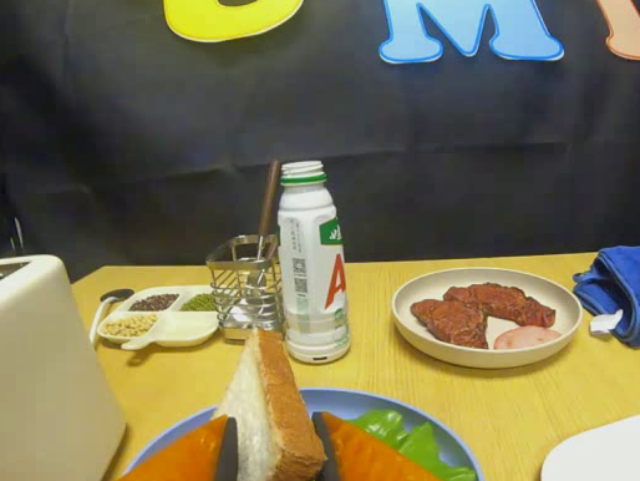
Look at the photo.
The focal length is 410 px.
With the small divided dish at 167,313 as reference, pick right or left: where is the white bottle in the image?
A. right
B. left
Answer: A. right
is a 100 millimeters opening between the fingers wide enough for the white bottle?
A. Yes
B. No
Answer: A. Yes
